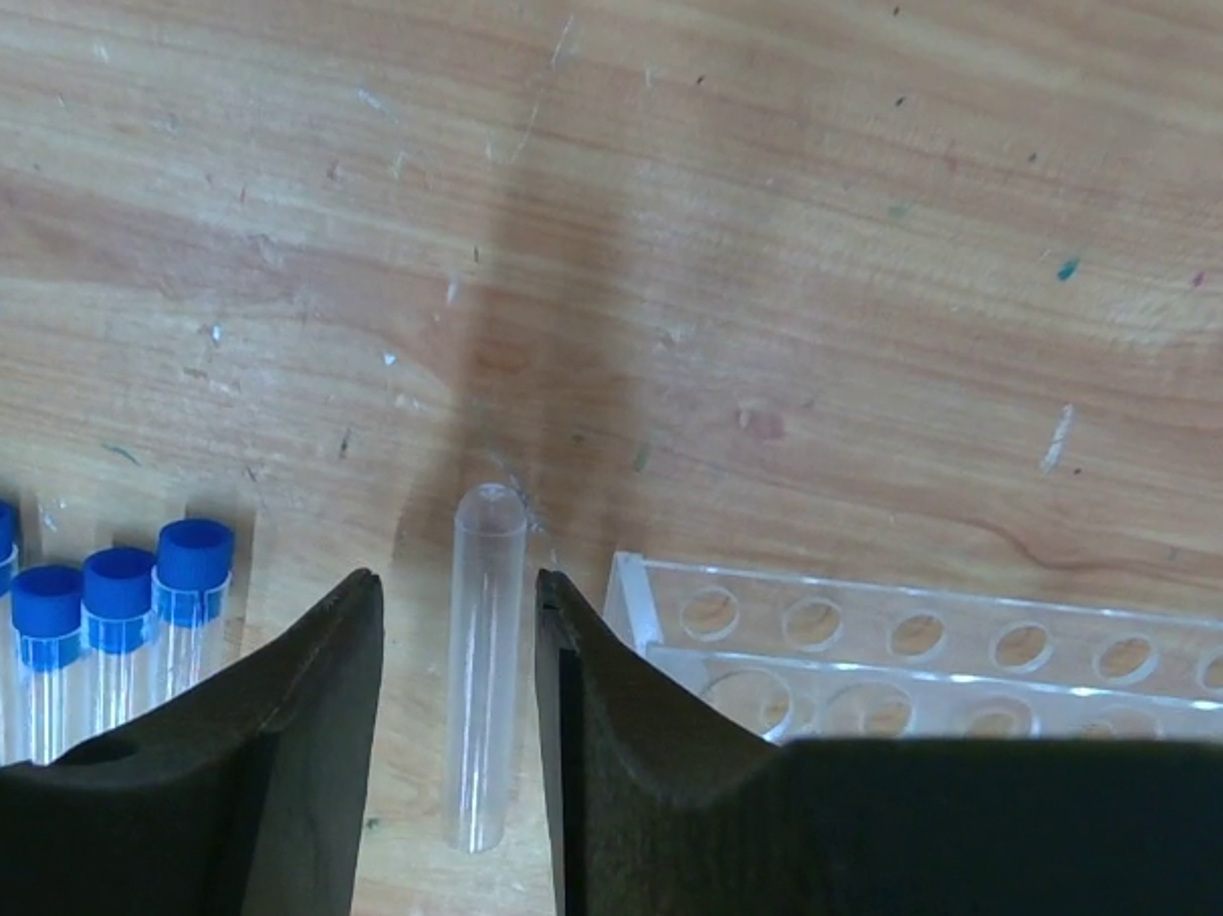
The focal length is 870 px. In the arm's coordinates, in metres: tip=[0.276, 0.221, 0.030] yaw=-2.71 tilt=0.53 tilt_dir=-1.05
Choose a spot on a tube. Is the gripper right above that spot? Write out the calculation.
Tube: at (491, 523)
Where the gripper would land: (464, 563)
Error right in the picture: about 0.005 m
Error up in the picture: about 0.008 m
Picture right, in the arm's axes = (cos(yaw), sin(yaw)) = (cos(-2.71), sin(-2.71)) = (-0.908, -0.418)
Picture up, in the arm's axes = (-sin(yaw), cos(yaw)) = (0.418, -0.908)
Move = error right * picture right + error up * picture up = 0.005 * (-0.908, -0.418) + 0.008 * (0.418, -0.908) = (-0.001, -0.009) m
Goal = tip + move = (0.276, 0.221) + (-0.001, -0.009) = (0.275, 0.212) m
Distance to move = sqrt((-0.001)^2 + (-0.009)^2) = 0.009 m
Lined up (within 0.02 m)? 0.009 < 0.02, so yes
